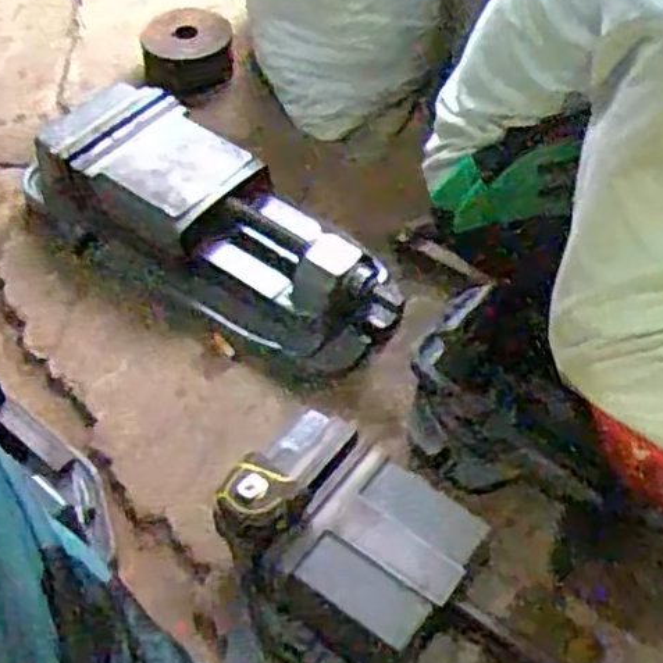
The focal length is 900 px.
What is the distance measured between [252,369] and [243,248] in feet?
0.54

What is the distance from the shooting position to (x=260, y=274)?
3.975 feet

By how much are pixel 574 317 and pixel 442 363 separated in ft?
1.37

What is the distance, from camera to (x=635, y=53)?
62.3 centimetres

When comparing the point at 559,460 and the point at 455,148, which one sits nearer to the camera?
the point at 455,148

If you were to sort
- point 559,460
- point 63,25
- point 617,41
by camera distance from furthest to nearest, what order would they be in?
point 63,25 → point 559,460 → point 617,41

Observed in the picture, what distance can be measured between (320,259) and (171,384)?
0.892 feet

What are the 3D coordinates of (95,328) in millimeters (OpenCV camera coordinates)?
(-337, -4, 1275)

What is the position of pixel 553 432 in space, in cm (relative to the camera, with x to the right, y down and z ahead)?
(25.5, 11.6, 104.8)

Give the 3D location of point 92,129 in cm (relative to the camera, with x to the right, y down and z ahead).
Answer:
(-34.3, -28.9, 127.6)

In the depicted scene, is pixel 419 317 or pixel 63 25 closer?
pixel 419 317

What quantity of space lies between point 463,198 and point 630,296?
0.26 meters

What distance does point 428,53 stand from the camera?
1.42 m

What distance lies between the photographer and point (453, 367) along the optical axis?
1.10 metres

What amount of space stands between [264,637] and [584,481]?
406 mm

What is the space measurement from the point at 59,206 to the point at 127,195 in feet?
0.37

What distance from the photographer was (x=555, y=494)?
105.9 cm

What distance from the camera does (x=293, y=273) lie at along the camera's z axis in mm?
1202

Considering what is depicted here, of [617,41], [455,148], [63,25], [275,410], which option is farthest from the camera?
[63,25]

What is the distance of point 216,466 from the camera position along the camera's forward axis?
1.09 metres

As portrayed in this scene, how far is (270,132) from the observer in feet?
5.18

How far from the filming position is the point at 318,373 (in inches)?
46.97
